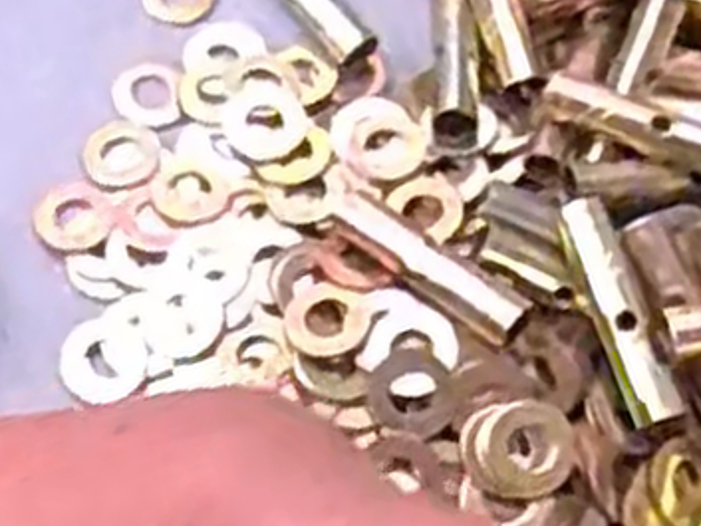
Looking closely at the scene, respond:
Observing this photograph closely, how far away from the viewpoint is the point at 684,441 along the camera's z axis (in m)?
0.271

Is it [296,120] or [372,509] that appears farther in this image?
[296,120]

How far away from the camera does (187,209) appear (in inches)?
11.72

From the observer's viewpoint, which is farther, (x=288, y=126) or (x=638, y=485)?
(x=288, y=126)

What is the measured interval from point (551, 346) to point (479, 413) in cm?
1.9

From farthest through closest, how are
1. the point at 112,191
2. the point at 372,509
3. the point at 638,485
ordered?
the point at 112,191 > the point at 638,485 > the point at 372,509

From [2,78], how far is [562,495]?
0.464 feet

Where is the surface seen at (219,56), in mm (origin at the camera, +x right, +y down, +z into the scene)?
(-28, -44, 315)

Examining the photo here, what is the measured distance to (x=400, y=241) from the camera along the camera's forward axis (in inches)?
11.40

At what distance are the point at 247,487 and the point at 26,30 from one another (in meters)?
0.149

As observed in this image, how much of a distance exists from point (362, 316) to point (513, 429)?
35 millimetres

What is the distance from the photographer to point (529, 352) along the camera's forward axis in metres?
0.277

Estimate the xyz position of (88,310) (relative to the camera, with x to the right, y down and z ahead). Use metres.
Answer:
(-0.051, 0.009, 0.285)

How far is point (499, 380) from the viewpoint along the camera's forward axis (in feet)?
0.902

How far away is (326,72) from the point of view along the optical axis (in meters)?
0.314

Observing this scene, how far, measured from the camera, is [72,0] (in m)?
0.316

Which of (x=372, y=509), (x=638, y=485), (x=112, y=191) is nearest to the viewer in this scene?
(x=372, y=509)

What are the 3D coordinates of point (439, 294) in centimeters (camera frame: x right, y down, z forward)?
(1.7, 0.6, 28.1)

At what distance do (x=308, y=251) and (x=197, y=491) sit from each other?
100mm

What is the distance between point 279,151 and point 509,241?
0.051m

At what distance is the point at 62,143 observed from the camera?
0.302 metres

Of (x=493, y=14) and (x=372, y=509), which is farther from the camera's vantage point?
(x=493, y=14)

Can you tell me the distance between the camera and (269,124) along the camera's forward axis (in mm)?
307
